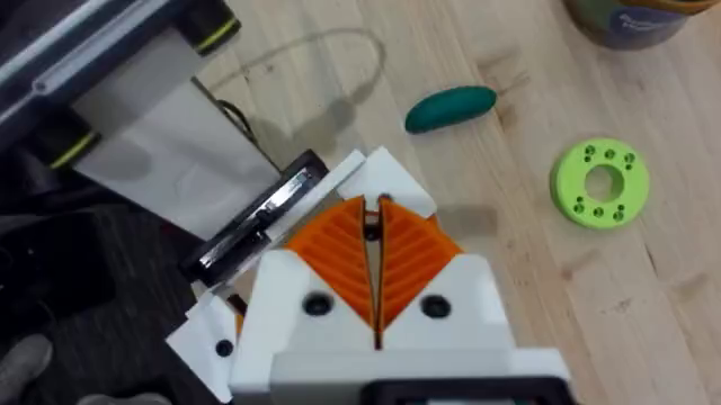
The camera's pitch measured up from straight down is 3 deg.
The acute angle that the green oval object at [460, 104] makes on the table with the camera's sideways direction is 15 deg.
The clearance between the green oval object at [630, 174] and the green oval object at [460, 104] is 81 millimetres.
